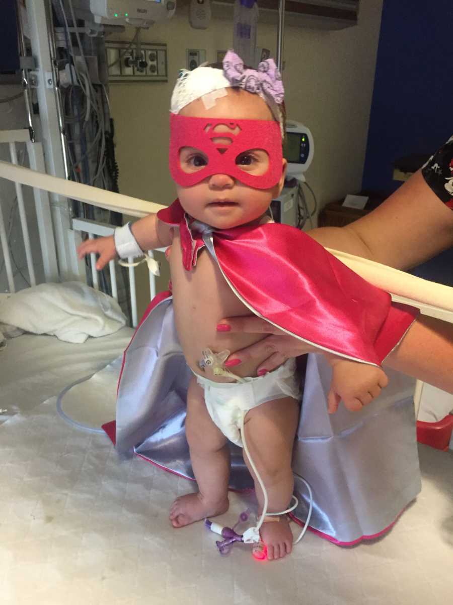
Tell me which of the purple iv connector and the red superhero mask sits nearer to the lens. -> the red superhero mask
